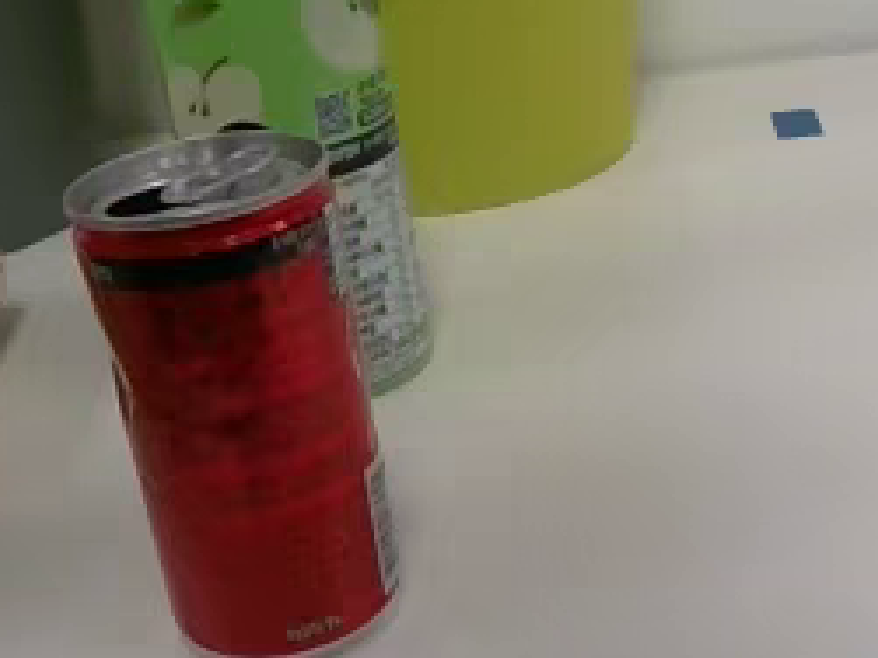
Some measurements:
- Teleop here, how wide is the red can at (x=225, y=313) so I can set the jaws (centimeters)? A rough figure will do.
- That'd be about 5 centimeters.
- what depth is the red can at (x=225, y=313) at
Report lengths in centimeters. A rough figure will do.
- Roughly 26 centimeters.
